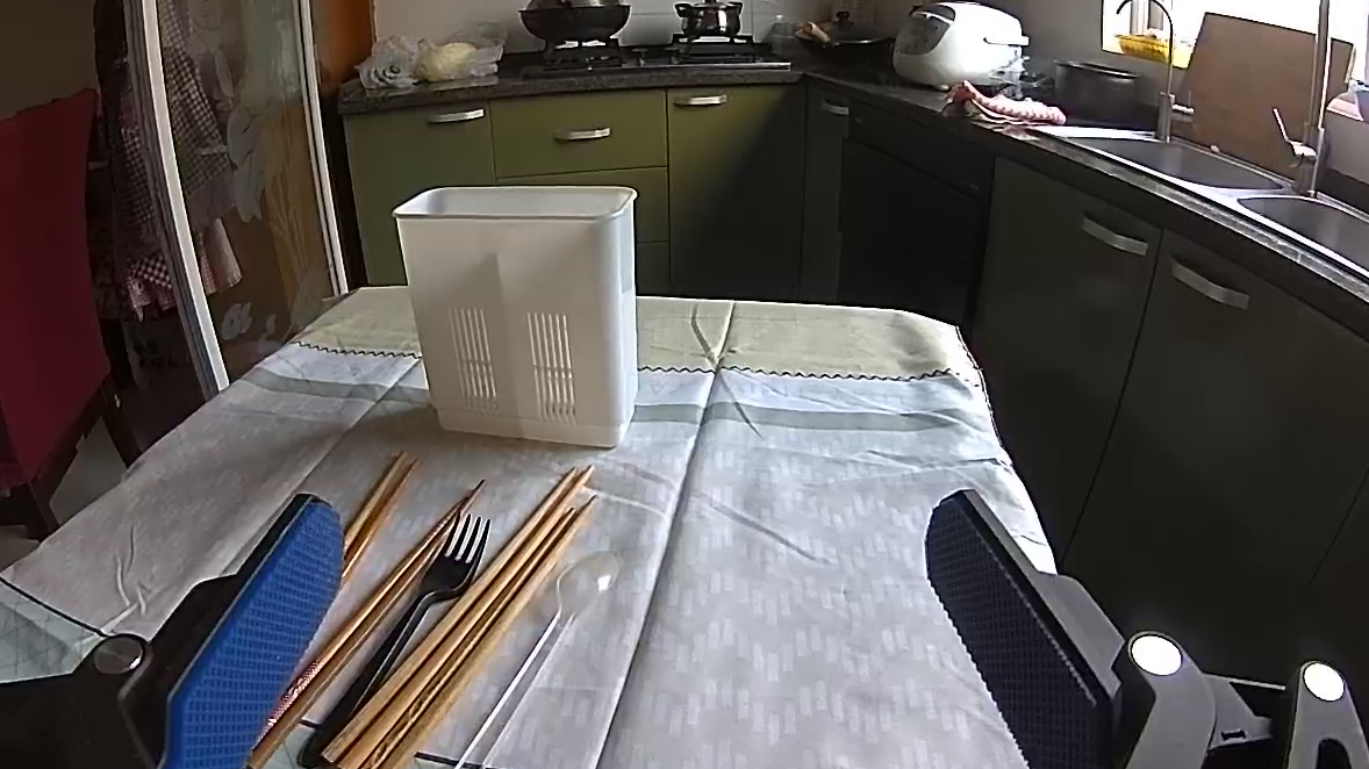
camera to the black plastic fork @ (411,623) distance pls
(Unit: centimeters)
31.8 centimeters.
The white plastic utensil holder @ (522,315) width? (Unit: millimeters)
144 millimeters.
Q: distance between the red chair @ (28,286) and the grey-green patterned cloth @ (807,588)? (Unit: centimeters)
119.9 centimeters.
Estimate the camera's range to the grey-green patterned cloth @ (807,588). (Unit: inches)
13.2 inches.
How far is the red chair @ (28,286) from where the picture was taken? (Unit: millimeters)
864 millimeters.
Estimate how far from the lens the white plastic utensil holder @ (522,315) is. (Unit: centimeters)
42.7 centimeters.
